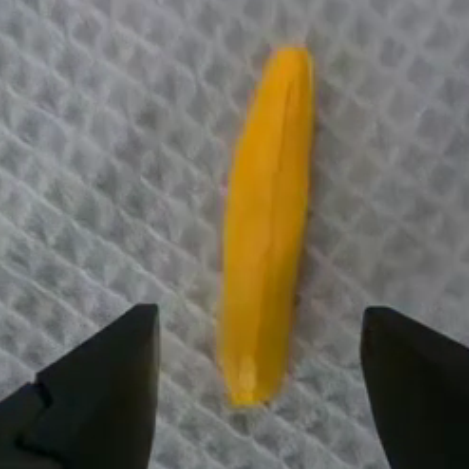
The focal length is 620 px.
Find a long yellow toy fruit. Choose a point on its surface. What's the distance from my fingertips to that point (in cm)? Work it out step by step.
Where the fingertips would meet: pixel (263, 333), depth ≈ 11.0 cm
Long yellow toy fruit: pixel (270, 168), depth ≈ 11.3 cm
Ahead = object depth − fingertip depth = 11.3 − 11.0 = 0.3 cm
Right of the fingertips ≈ 0.2 cm
Down from the fingertips ≈ -3.0 cm
Total distance = √(ahead² + right² + down²) = √(0.3² + 0.2² + (-3.0)²) = 3.0 cm
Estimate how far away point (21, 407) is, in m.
0.07
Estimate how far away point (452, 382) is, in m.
0.07
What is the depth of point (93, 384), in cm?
7.3
